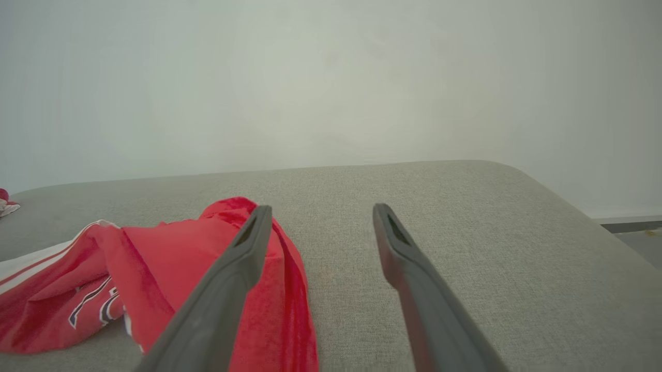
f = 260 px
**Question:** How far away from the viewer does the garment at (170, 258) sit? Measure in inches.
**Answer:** 6.7

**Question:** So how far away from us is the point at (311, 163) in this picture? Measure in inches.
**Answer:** 26.2

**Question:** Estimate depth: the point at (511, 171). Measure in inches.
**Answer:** 17.4

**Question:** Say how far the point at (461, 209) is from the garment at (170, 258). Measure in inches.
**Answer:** 12.4

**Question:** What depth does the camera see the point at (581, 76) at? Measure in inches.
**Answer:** 21.6

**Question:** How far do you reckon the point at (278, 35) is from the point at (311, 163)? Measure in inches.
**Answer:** 11.8

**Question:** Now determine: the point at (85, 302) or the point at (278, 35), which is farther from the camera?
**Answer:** point at (278, 35)

